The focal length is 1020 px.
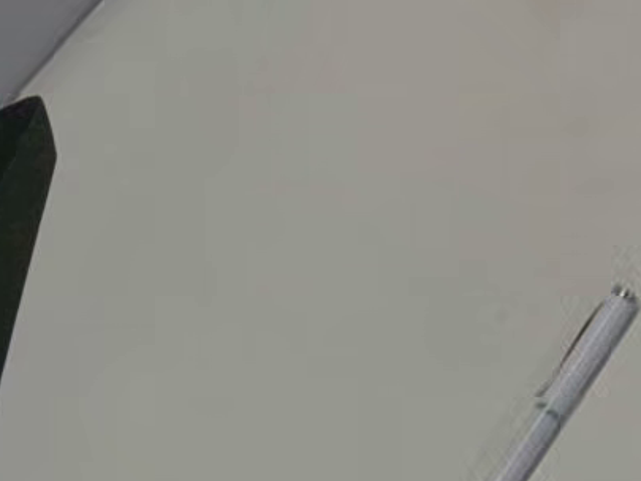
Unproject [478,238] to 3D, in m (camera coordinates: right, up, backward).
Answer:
(0.059, 0.001, -0.377)

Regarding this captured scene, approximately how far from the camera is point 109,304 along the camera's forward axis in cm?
44.1

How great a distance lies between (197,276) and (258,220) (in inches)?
1.34

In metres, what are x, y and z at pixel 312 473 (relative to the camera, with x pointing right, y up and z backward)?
(-0.002, -0.082, -0.366)

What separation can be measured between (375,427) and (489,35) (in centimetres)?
16.6

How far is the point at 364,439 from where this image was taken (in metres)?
0.36

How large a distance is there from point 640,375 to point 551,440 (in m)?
0.04

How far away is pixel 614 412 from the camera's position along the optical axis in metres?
0.33

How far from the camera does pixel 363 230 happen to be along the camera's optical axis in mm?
401

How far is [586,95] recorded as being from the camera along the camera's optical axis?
38.3cm

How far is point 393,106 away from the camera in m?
0.42

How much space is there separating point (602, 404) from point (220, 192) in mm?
189

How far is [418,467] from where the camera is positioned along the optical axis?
0.35 metres

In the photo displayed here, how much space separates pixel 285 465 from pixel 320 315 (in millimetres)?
57

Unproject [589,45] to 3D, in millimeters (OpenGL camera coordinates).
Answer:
(106, 77, -392)

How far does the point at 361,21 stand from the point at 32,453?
0.23m

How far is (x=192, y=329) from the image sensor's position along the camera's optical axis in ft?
1.37

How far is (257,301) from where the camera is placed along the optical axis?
16.08 inches
